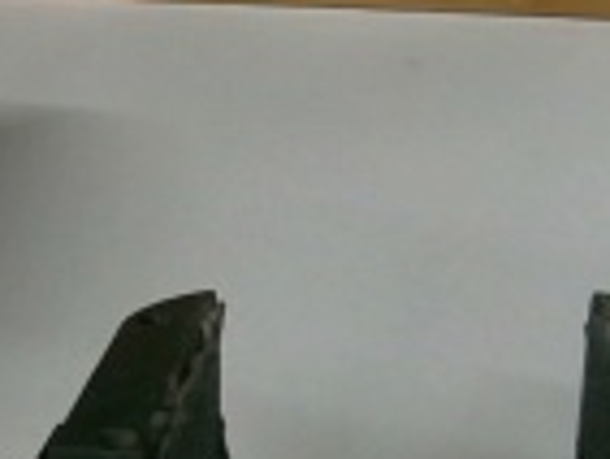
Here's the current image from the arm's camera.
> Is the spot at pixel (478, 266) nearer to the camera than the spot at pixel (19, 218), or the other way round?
The spot at pixel (478, 266).
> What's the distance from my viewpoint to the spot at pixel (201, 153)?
19.8 cm.
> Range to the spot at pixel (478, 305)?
15.5 cm.
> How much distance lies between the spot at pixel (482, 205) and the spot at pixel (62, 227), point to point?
8.5 cm.
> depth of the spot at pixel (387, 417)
14.6 cm.
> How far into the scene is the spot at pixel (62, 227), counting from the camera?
19.4 cm.
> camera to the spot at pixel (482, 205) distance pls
16.9 cm.
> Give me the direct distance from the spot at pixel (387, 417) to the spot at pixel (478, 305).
2.5 cm.
